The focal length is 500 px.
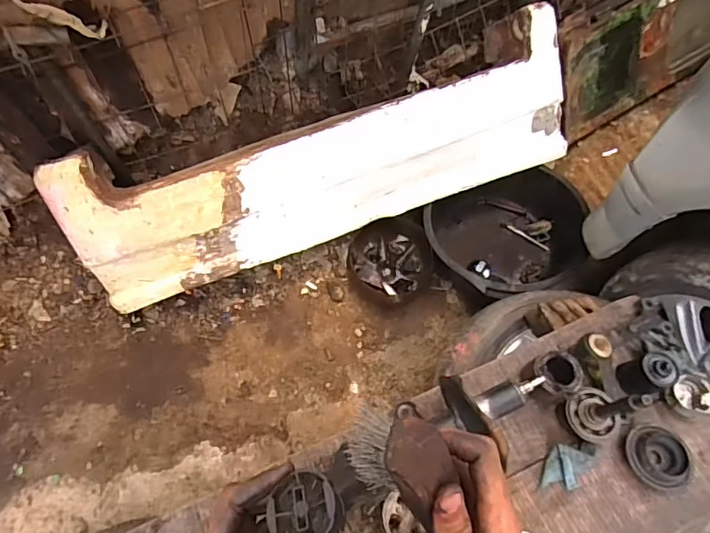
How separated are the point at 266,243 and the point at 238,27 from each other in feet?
1.739

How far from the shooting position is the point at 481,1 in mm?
1468

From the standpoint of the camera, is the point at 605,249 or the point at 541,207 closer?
the point at 605,249

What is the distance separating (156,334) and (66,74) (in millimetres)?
697

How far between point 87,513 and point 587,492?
1.090 m

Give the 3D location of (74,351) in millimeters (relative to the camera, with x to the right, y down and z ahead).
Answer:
(-769, 232, 1316)

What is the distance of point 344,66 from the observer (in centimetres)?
151.5

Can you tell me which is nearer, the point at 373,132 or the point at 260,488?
the point at 260,488

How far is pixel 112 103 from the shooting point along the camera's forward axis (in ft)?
3.780

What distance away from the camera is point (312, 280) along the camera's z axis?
1.484m

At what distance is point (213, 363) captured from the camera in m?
1.365

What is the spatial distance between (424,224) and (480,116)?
321 mm

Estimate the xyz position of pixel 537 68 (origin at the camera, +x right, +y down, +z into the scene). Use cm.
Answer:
(47.8, -52.6, 136.6)

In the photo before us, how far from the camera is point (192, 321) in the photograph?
139.6 centimetres

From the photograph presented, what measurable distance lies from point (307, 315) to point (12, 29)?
0.949 m

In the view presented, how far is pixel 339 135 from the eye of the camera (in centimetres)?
124.0

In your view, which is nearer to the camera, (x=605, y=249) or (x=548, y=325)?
(x=548, y=325)

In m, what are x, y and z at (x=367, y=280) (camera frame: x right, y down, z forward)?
(0.033, 0.040, 1.470)

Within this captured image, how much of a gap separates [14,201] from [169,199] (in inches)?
18.34

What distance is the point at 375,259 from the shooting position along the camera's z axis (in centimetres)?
153.0

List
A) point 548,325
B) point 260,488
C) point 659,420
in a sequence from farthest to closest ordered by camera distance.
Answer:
point 548,325 > point 659,420 > point 260,488

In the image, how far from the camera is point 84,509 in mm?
1172

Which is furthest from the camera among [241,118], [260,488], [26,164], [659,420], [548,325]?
[241,118]
